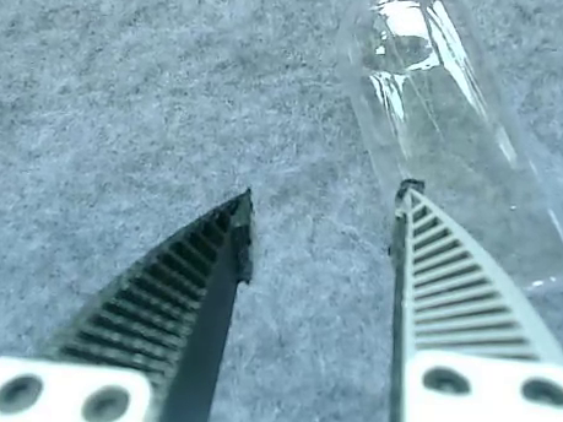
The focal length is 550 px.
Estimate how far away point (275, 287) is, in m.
0.163
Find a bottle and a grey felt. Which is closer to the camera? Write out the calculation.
Bottle: at (437, 126), depth ≈ 18.0 cm
Grey felt: at (111, 12), depth ≈ 20.0 cm
Depths: 18.0 < 20.0
Answer: bottle
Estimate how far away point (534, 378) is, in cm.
7.5
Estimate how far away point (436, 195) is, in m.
0.171
